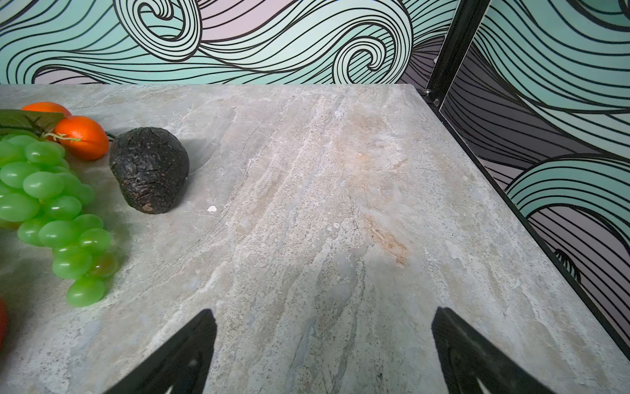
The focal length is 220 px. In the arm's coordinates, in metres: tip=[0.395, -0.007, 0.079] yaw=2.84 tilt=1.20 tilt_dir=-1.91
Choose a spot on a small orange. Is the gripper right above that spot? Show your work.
Small orange: at (79, 133)
Where the gripper would land: (313, 352)
Offset right in the image: about -0.239 m
Offset up in the image: about 0.168 m
Image right, in the arm's axes = (cos(yaw), sin(yaw)) = (cos(2.84), sin(2.84)) = (-0.955, 0.297)
Image up, in the arm's axes = (-sin(yaw), cos(yaw)) = (-0.297, -0.955)
Move = offset right * image right + offset up * image up = -0.239 * (-0.955, 0.297) + 0.168 * (-0.297, -0.955) = (0.178, -0.231) m
Goal = tip + move = (0.395, -0.007) + (0.178, -0.231) = (0.573, -0.238) m
Distance to move = sqrt(0.178^2 + (-0.231)^2) = 0.292 m
Lined up (within 0.02 m)? 0.292 >= 0.02, so no
